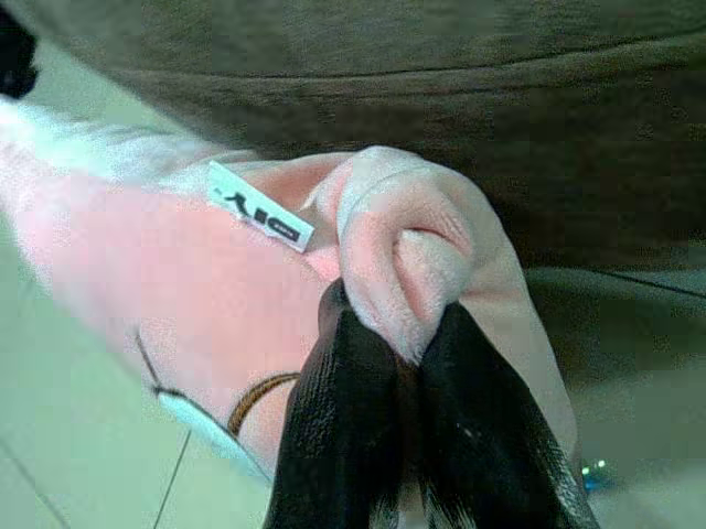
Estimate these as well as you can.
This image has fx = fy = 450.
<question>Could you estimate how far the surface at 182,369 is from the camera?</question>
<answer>0.133 m.</answer>
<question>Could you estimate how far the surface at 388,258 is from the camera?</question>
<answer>0.075 m.</answer>
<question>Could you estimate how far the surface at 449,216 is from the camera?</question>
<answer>0.082 m.</answer>
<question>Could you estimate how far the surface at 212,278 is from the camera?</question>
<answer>0.135 m.</answer>
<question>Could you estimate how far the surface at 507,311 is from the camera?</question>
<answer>0.108 m.</answer>
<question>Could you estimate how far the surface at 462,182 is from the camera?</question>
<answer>0.096 m.</answer>
